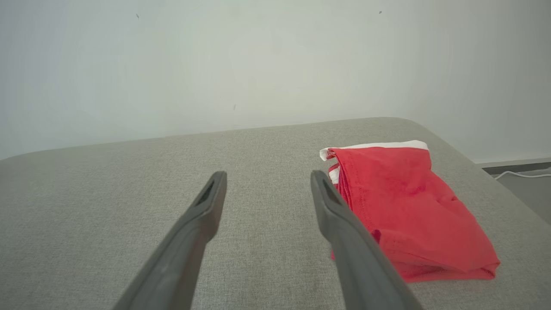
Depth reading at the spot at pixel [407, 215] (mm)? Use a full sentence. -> The image puts the spot at pixel [407, 215] at a depth of 194 mm.
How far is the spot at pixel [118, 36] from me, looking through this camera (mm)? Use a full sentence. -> From where the picture was taken, the spot at pixel [118, 36] is about 489 mm away.
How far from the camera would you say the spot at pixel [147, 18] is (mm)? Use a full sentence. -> The camera is separated from the spot at pixel [147, 18] by 470 mm.
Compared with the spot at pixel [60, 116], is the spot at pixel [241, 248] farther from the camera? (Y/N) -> N
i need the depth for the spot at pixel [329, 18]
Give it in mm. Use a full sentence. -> Relative to the camera, the spot at pixel [329, 18] sits at a depth of 476 mm.
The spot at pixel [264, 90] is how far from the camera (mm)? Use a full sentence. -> The camera is separated from the spot at pixel [264, 90] by 566 mm.
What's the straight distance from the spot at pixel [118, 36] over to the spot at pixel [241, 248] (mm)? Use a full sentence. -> Measured point to point, the spot at pixel [118, 36] and the spot at pixel [241, 248] are 575 mm apart.
